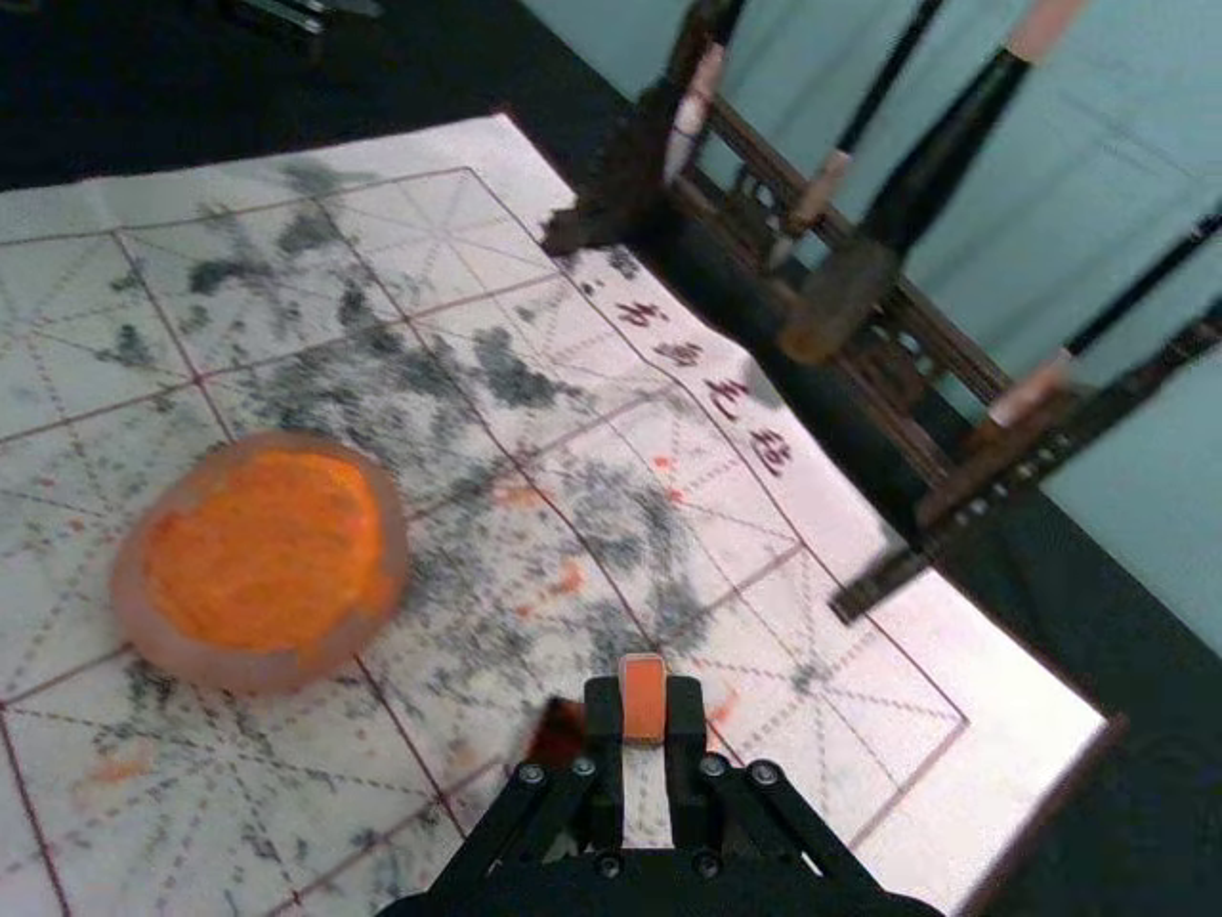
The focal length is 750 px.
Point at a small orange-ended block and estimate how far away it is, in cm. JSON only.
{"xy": [642, 669], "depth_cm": 15.4}
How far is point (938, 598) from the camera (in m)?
0.35
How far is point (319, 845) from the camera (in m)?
0.23
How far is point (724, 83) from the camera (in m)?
0.49
